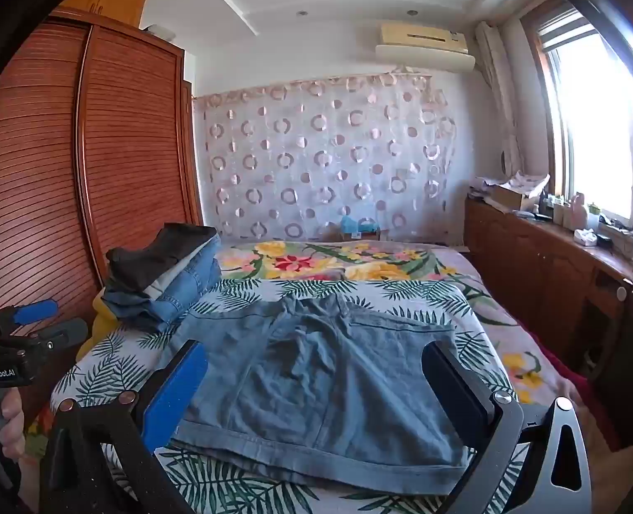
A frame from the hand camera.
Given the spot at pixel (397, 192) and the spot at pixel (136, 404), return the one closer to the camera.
the spot at pixel (136, 404)
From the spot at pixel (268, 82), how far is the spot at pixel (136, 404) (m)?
2.61 m
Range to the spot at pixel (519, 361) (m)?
0.55 m
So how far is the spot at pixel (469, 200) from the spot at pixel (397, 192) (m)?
0.65 m
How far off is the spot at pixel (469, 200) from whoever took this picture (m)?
2.05 m
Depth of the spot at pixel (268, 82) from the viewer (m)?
2.06 m
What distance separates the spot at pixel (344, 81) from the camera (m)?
1.99 m
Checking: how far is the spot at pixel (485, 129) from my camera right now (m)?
1.91 m
